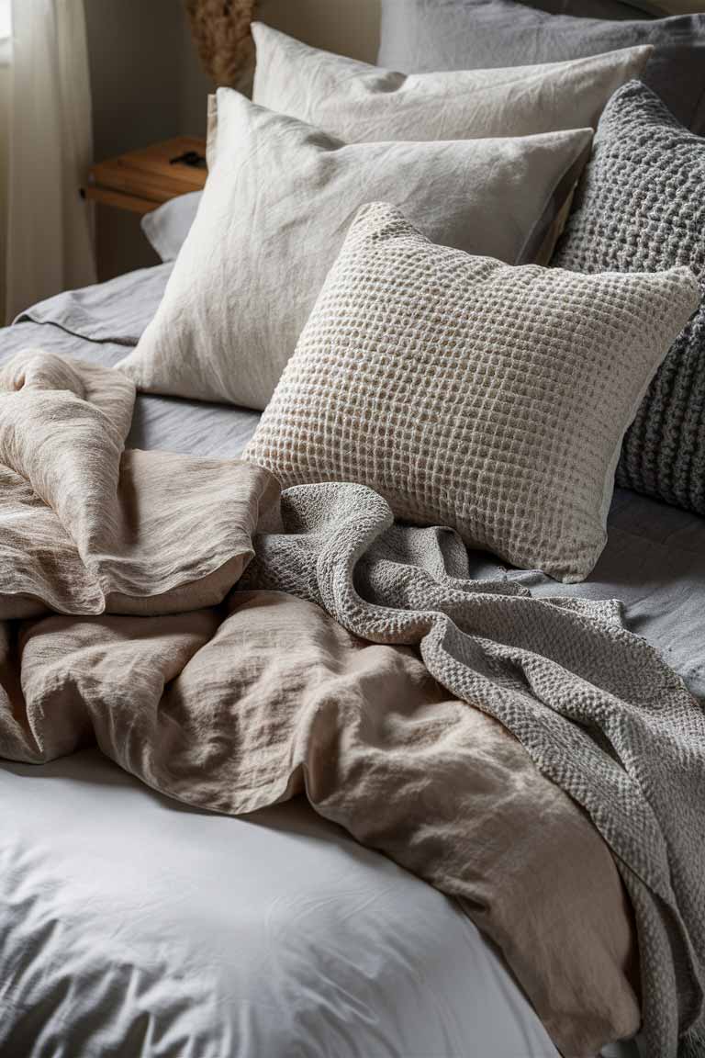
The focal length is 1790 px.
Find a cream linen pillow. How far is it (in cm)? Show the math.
Pixel: (307, 229)
Opposite edges: (119, 365), (588, 130)
Size in pixels = √((588 − 119)² + (365 − 130)²) = 525 px
Actual size ≈ 75.6 cm
Distance from the camera = focal length × actual size / size in pixels = 1790 × 75.6 / 525 = 257.8 cm
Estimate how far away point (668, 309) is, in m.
2.23
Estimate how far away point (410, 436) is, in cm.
225.7
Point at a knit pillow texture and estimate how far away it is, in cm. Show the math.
Pixel: (474, 390)
Opposite edges: (284, 375), (635, 403)
Size in pixels = √((635 − 284)² + (403 − 375)²) = 352 px
Actual size ≈ 44.4 cm
Distance from the camera = focal length × actual size / size in pixels = 1790 × 44.4 / 352 = 225.8 cm
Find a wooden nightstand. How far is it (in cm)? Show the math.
Pixel: (147, 175)
Opposite edges: (84, 194), (204, 155)
Size in pixels = √((204 − 84)² + (194 − 155)²) = 126 px
Actual size ≈ 24.9 cm
Distance from the camera = focal length × actual size / size in pixels = 1790 × 24.9 / 126 = 353.7 cm
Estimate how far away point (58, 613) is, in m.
2.03
